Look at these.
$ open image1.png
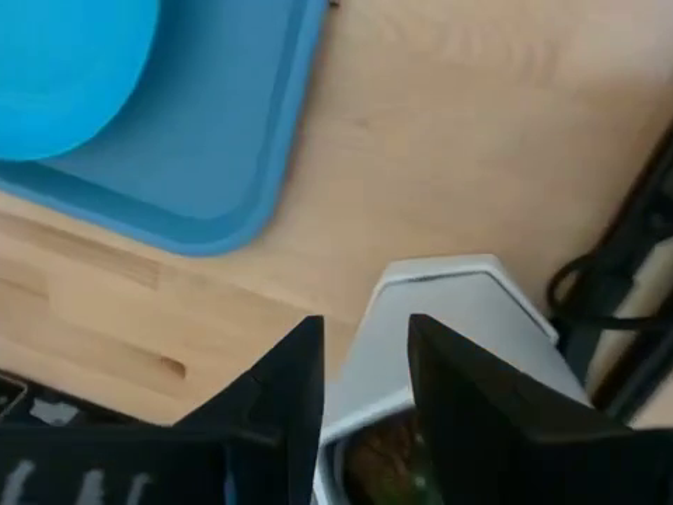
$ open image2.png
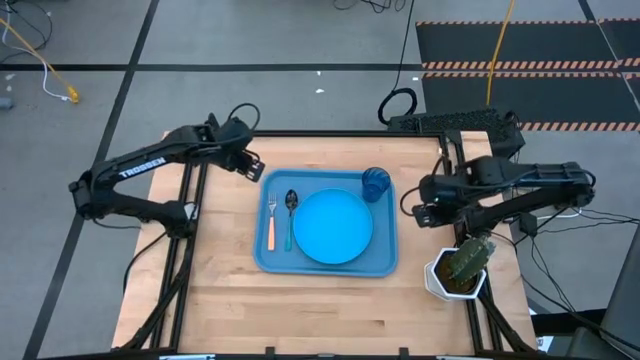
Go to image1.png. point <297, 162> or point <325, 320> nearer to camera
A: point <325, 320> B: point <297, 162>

B

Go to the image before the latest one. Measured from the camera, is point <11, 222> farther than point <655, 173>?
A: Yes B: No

A

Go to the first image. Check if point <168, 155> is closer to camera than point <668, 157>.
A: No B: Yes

A

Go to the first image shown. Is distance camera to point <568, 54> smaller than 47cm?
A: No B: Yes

B

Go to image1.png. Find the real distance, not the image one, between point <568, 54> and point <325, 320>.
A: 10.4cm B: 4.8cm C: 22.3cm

C

